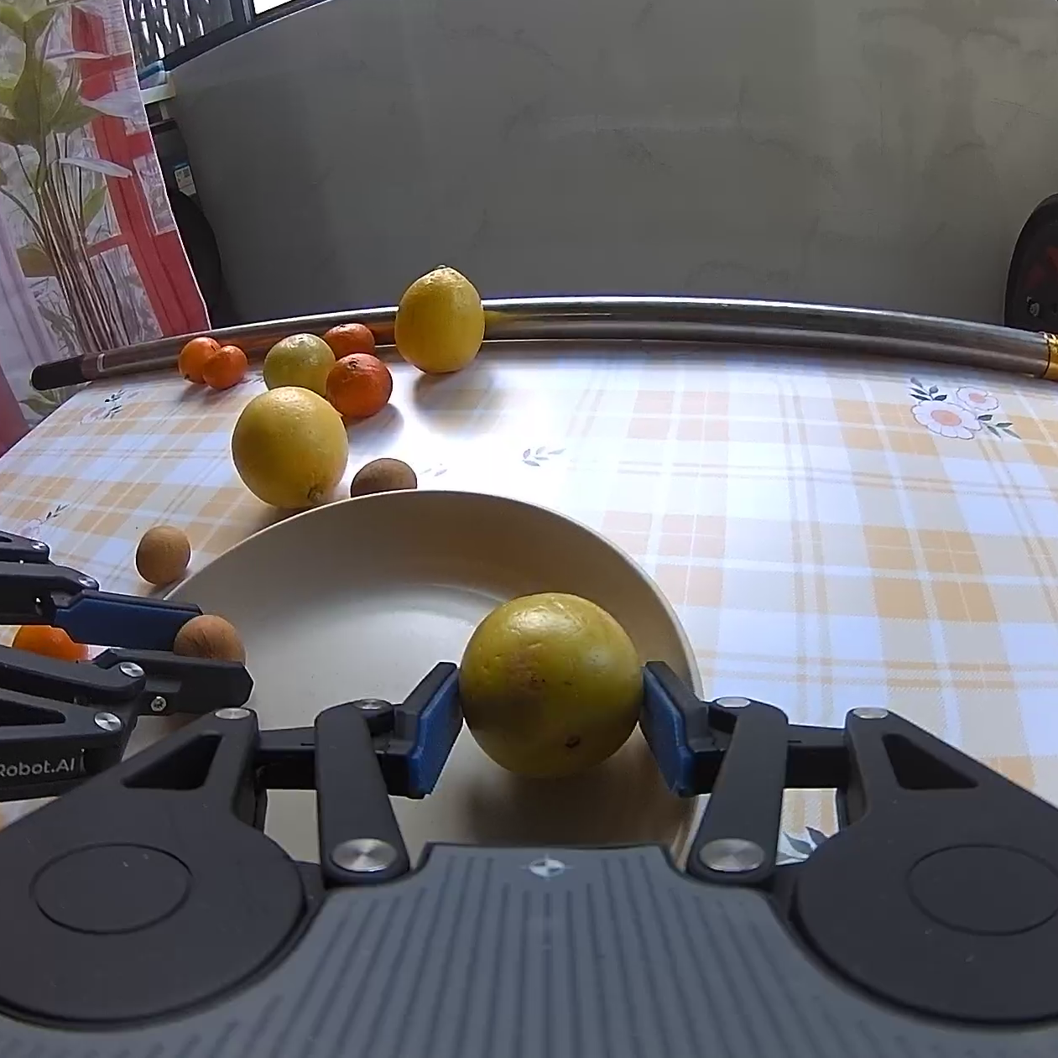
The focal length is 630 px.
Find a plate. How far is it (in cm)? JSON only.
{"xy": [348, 597], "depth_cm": 22.8}
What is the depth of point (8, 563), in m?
0.146
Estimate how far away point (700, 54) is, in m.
0.963
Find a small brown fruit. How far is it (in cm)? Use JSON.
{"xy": [162, 552], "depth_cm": 24.4}
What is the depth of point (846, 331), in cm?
33.7
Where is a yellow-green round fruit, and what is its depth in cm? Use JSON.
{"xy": [549, 677], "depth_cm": 11.9}
